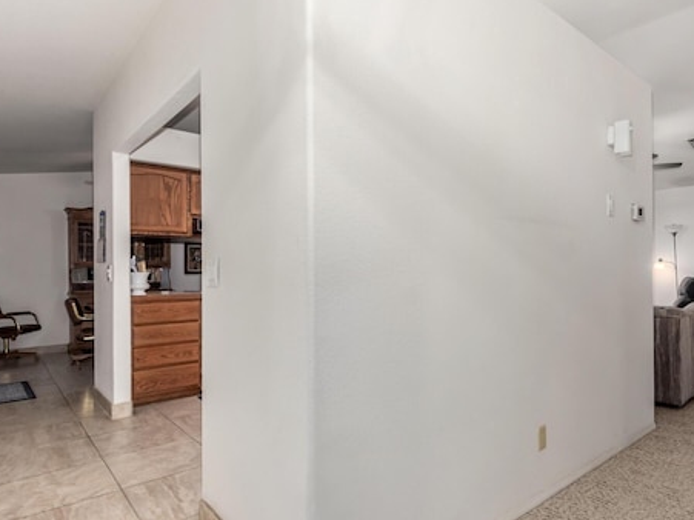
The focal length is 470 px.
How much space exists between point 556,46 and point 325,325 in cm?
195

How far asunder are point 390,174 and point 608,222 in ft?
5.76

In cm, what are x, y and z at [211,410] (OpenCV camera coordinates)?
(-57, 64, 208)

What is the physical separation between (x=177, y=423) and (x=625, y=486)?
9.85ft

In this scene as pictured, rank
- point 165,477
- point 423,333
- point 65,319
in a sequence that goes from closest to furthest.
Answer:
point 423,333
point 165,477
point 65,319

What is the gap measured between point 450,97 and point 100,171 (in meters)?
3.37

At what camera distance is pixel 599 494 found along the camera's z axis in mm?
2197

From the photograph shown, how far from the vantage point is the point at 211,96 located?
208 cm

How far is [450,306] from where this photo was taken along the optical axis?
180 centimetres

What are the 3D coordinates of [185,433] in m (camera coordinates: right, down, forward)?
(-1.12, 1.22, 3.44)

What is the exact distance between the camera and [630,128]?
2.69 m

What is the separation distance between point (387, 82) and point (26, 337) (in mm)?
7276

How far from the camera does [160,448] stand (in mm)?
3156

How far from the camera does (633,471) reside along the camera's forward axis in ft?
7.96

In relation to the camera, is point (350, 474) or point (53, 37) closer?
point (350, 474)

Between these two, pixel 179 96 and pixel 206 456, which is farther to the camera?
pixel 179 96

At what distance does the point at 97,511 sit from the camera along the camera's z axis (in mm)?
2370

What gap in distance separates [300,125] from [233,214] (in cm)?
56

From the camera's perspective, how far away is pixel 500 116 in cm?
205

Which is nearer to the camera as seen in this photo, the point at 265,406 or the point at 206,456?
the point at 265,406

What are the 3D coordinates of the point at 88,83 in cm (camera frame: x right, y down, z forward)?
(-191, -131, 378)

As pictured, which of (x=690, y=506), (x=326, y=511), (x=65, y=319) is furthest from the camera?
(x=65, y=319)

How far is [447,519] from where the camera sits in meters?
1.76
